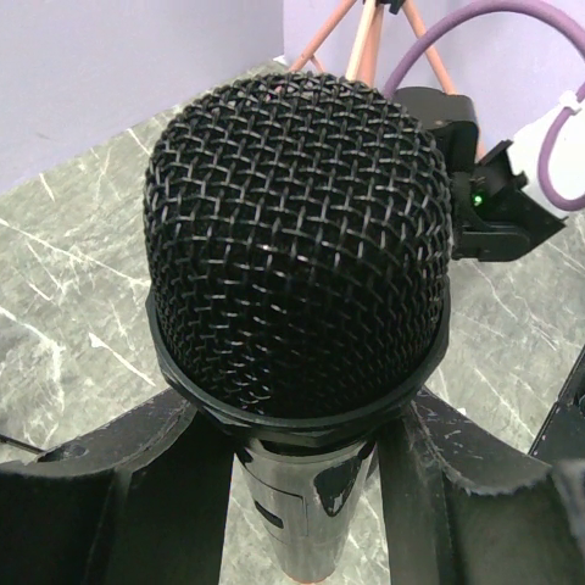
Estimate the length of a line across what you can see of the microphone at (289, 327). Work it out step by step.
True size ≈ 4.8 cm
Endpoints: (150, 327), (447, 327)
Size in the image = 447 - 150 = 297 px
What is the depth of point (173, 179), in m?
0.07
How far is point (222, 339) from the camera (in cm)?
7.0
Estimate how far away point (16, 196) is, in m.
0.68
